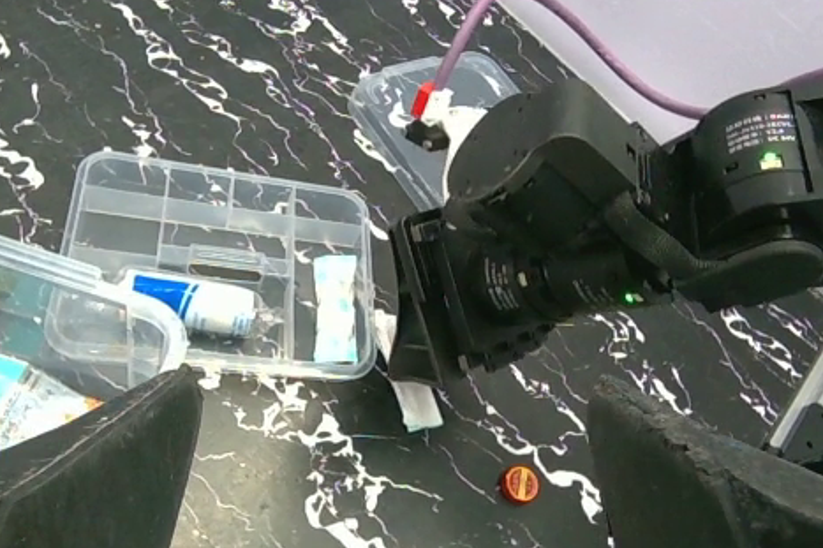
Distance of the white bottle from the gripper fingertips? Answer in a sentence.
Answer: The separation between the fingertips and the white bottle measures 31.1 cm.
